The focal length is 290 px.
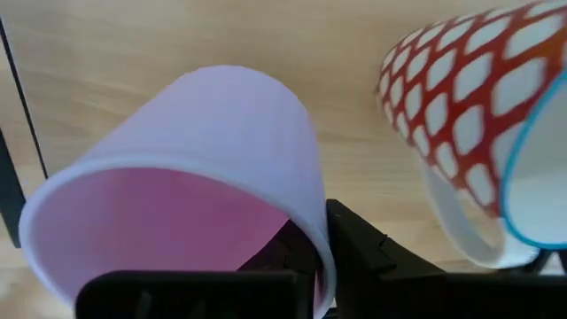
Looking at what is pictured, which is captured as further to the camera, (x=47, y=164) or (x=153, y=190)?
(x=47, y=164)

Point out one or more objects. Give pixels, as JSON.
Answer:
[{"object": "white mug", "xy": [469, 115]}]

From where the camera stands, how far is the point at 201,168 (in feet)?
0.200

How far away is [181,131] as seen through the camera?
0.073 metres

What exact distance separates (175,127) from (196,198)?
6.4 centimetres

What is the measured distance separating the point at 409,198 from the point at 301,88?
135mm

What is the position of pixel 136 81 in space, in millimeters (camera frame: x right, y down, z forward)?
(-80, -44, 154)

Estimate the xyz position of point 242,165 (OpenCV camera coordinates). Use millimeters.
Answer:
(-10, 1, 67)

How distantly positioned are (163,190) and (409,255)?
10.0 centimetres

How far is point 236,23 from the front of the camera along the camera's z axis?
152mm

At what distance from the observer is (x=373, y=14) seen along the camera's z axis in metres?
0.165

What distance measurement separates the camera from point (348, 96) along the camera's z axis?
7.22 inches

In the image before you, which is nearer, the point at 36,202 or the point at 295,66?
the point at 36,202

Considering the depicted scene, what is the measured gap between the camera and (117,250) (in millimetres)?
100

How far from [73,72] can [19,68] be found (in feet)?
0.076

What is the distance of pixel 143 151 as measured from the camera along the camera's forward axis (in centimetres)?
6.2

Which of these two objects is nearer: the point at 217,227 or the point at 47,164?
the point at 217,227

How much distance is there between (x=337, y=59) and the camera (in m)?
0.172
